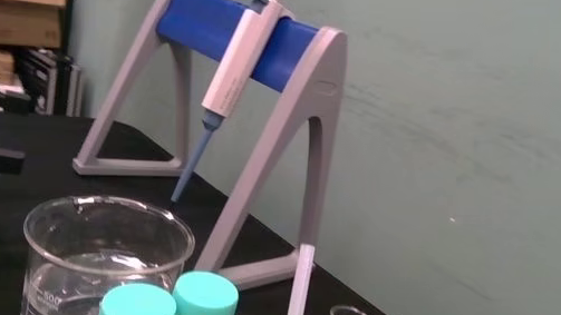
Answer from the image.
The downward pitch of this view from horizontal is 16 deg.
